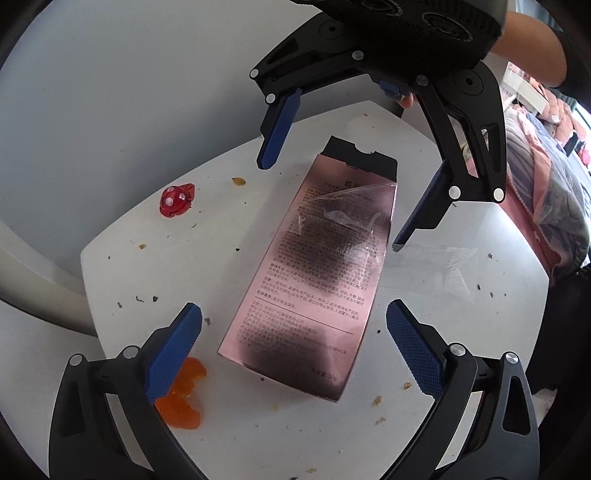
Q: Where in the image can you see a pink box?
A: x=307, y=273
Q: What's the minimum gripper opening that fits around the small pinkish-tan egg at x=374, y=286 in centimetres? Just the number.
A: not in the image
